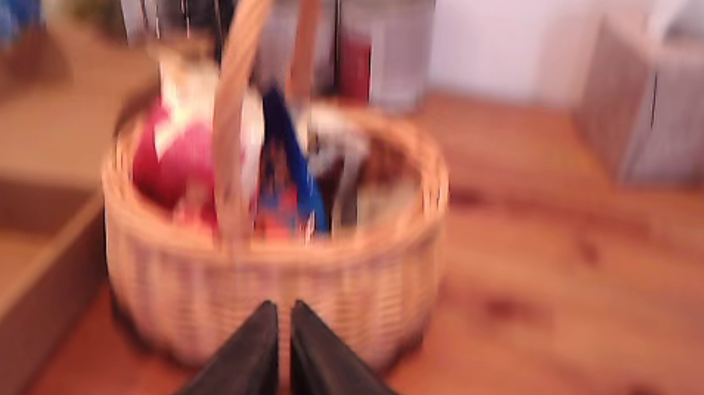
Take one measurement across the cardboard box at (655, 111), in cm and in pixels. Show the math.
True size ≈ 12.4 cm
Opposite edges: (655, 42), (655, 183)
Size in pixels = 183 - 42 = 141 px
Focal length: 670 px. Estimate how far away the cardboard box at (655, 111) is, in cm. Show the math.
Depth = focal length · true size / size in pixels = 670 · 12.4 / 141 = 58.9 cm
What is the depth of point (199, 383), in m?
0.096
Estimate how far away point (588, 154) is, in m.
0.632
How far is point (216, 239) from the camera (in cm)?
34.9
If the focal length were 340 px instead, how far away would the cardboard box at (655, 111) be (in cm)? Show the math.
Depth = focal length · true size / size in pixels = 340 · 12.4 / 141 = 29.9 cm
